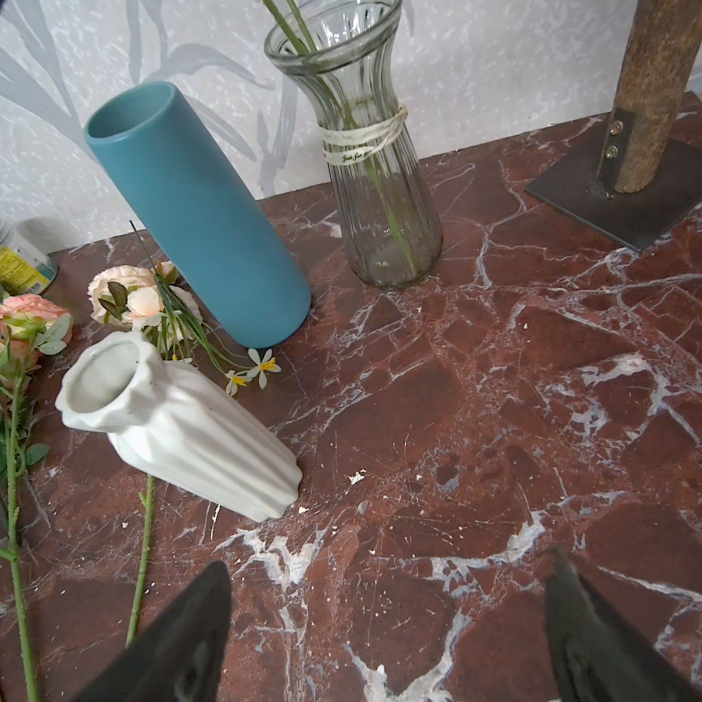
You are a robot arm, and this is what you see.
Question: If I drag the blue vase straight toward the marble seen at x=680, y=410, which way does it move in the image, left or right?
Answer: right

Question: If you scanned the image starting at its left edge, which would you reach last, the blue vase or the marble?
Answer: the marble

